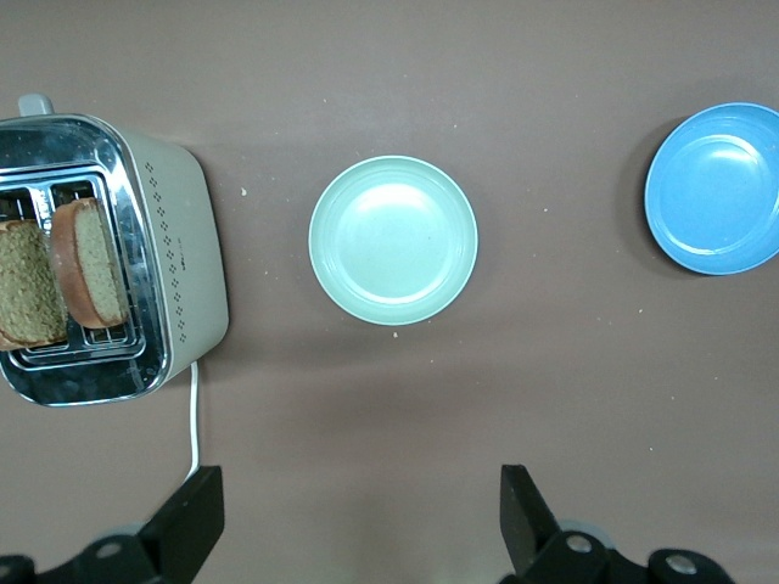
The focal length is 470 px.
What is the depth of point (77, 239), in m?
0.35
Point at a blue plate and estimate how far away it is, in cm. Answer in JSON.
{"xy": [712, 181], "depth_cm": 56.1}
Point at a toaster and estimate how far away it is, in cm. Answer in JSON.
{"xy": [61, 158], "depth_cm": 38.1}
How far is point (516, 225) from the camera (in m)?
0.58
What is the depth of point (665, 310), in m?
0.60
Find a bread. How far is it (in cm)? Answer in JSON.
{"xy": [85, 267], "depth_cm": 36.0}
